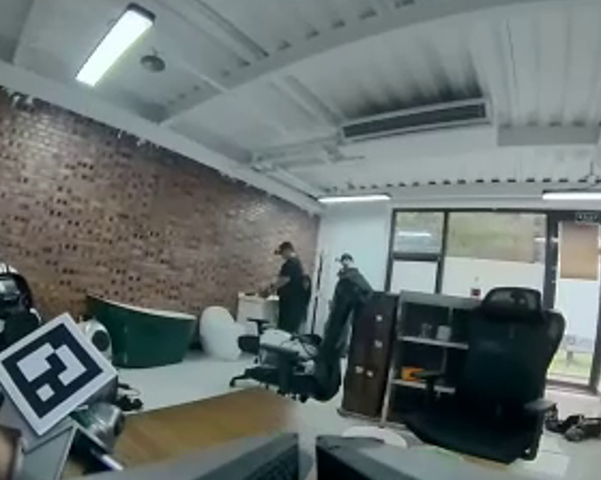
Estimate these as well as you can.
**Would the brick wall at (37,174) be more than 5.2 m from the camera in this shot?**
No

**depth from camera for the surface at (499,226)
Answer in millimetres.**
4403

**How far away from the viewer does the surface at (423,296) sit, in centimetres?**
198.7

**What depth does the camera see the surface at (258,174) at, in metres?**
4.797

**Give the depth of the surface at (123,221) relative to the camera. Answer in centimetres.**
329.0

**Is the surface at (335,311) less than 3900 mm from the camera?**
Yes

